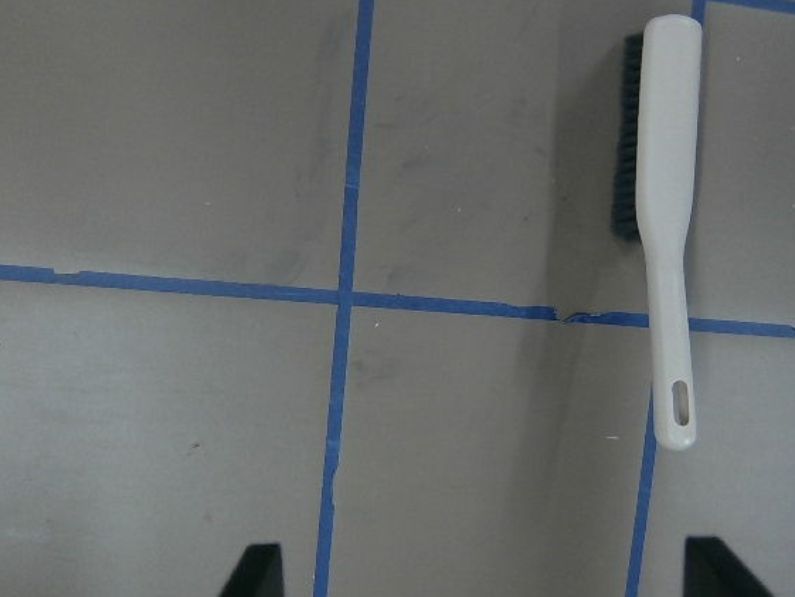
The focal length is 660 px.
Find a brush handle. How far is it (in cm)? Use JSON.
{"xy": [672, 40], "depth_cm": 41.7}
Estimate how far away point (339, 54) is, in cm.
43.9
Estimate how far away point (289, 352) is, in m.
0.454
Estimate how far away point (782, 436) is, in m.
0.512
